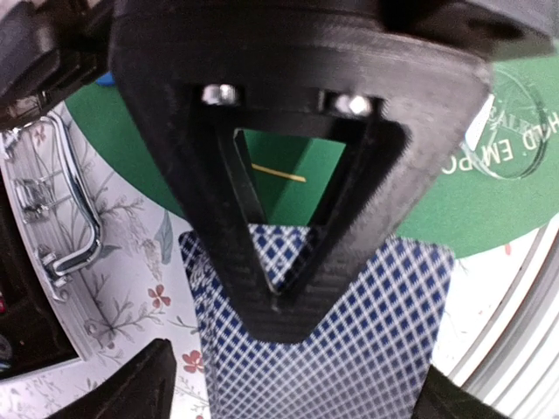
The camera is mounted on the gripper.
A string stretched from pixel (141, 310) to pixel (435, 359) would measure 7 in.
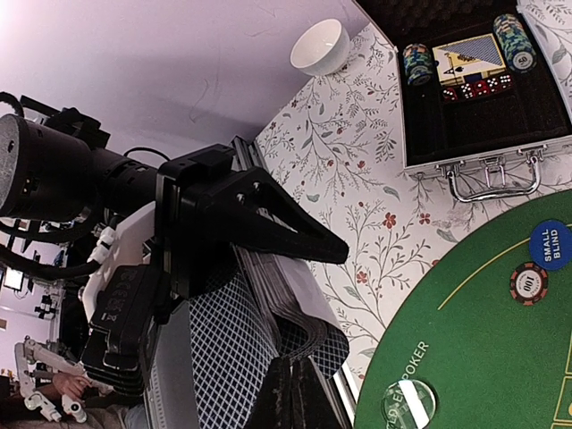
A string stretched from pixel (282, 406) to pixel (483, 107) would measure 15 in.
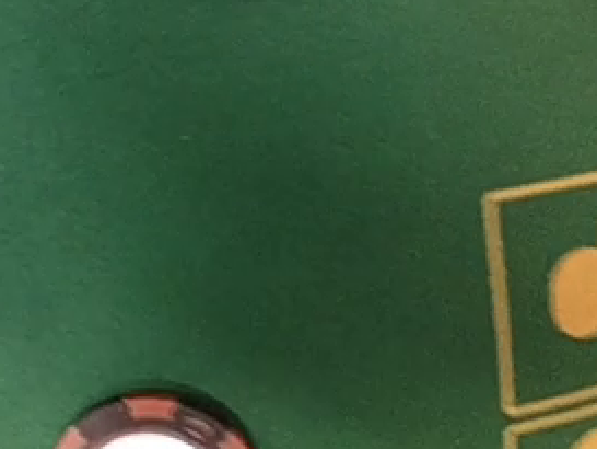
A string stretched from pixel (40, 220) to pixel (414, 44) would measure 3 in.
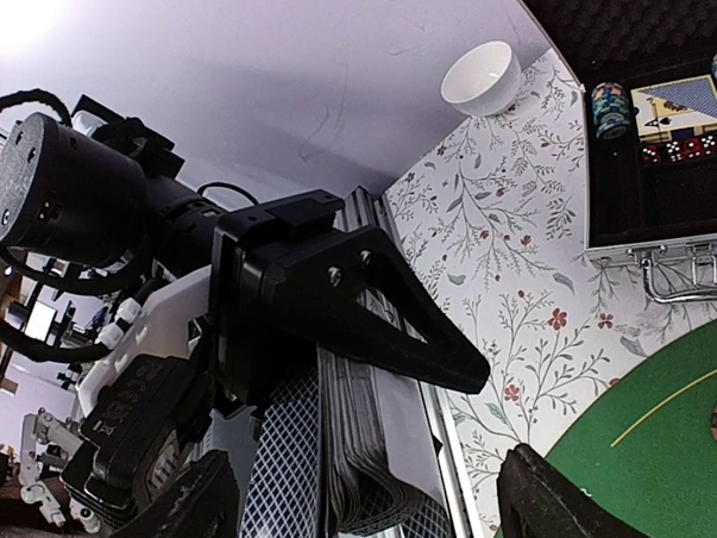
A string stretched from pixel (620, 261) to pixel (363, 282) would measure 10 in.
